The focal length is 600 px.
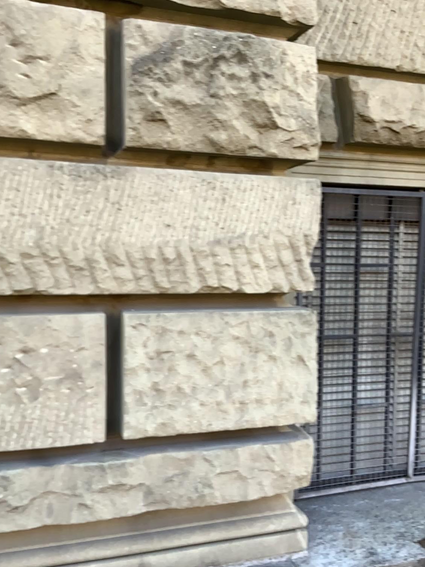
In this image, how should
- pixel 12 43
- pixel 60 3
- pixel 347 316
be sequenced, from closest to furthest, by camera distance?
pixel 12 43
pixel 60 3
pixel 347 316

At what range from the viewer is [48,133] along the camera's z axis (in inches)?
79.1

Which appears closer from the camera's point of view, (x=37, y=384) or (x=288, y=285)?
(x=37, y=384)

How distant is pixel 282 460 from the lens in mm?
2290

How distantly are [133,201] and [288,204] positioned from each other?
0.58 metres

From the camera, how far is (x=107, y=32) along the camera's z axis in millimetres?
2051

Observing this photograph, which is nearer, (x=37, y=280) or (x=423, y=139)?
(x=37, y=280)

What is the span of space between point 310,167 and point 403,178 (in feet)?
2.09

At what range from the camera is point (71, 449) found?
6.80 feet

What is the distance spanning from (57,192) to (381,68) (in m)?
1.67

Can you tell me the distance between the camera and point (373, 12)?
108 inches

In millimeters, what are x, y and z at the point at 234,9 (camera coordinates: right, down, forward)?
(82, -1000, 2195)

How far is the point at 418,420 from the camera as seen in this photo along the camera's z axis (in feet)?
10.6

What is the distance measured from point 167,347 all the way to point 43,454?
543mm

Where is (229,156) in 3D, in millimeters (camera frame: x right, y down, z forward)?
(62, -466, 2204)

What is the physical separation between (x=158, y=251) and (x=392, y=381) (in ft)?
5.63

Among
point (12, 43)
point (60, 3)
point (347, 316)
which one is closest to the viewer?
point (12, 43)

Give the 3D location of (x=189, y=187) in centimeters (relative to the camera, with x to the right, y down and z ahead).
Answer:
(-8, -34, 214)

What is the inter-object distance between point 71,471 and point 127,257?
74cm

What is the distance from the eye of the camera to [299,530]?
242 centimetres

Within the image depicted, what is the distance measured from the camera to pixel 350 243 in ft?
10.1

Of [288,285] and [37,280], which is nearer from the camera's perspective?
[37,280]

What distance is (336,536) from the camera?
2529 mm
